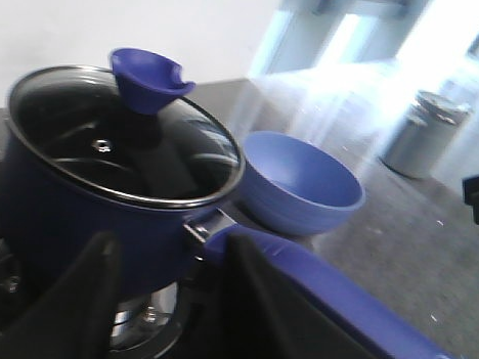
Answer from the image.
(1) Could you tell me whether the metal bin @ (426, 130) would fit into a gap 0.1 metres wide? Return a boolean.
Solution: true
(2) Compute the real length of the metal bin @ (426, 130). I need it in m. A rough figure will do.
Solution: 0.14 metres
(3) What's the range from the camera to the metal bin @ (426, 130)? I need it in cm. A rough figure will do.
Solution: 78 centimetres
